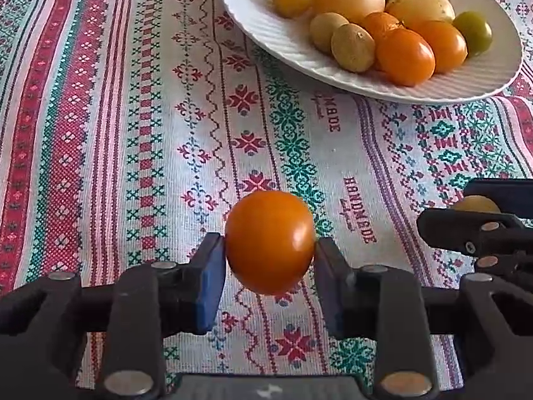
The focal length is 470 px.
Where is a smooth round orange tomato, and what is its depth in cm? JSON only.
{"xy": [449, 45], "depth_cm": 27.5}
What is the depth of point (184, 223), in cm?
20.8
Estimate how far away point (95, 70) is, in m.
0.277
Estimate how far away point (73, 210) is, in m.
0.207
